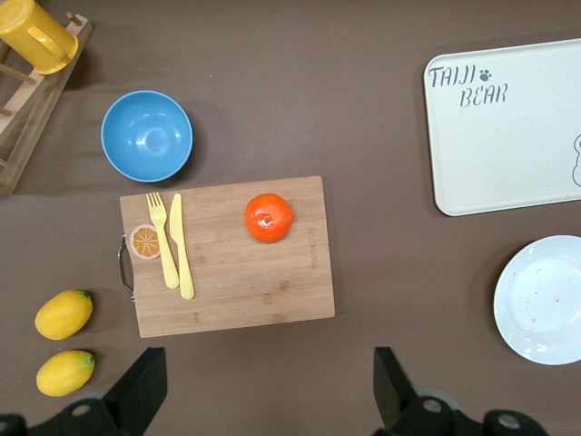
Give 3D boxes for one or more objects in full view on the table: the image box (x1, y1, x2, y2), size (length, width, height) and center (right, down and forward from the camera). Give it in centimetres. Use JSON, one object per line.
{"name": "yellow lemon", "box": [34, 290, 93, 340], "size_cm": [7.9, 6.1, 5.6], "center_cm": [-35.0, 14.9, 55.8]}
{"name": "blue bowl", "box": [101, 90, 193, 183], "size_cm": [13.0, 13.0, 4.3], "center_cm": [-21.7, -12.4, 55.0]}

